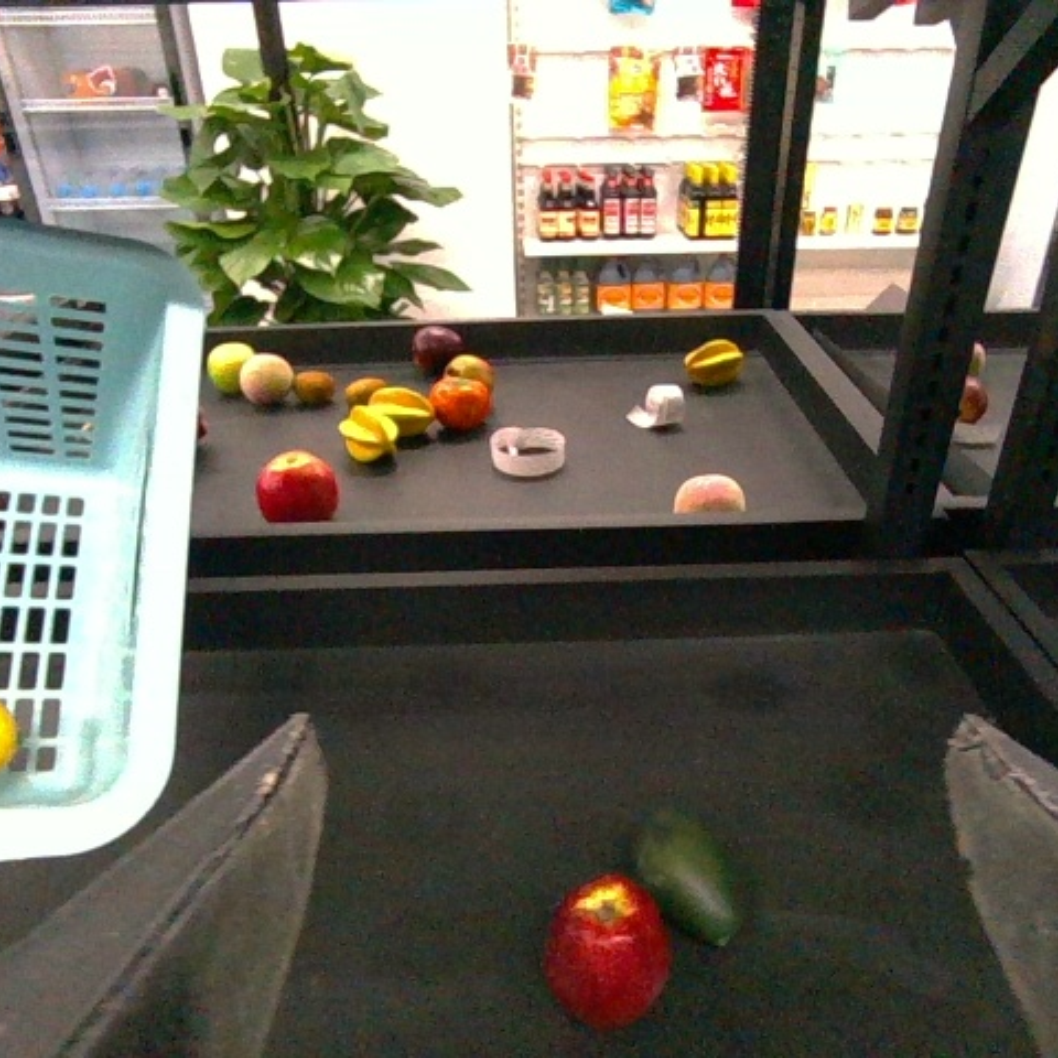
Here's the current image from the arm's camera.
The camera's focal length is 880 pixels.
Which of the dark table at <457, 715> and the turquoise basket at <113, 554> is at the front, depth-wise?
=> The turquoise basket
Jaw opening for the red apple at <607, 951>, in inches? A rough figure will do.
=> ~3 inches
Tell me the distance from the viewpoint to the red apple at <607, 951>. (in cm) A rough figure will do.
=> ~49 centimetres
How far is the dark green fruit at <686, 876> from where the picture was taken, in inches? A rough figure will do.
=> ~22 inches
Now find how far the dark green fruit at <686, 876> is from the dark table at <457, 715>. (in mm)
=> ~266 millimetres
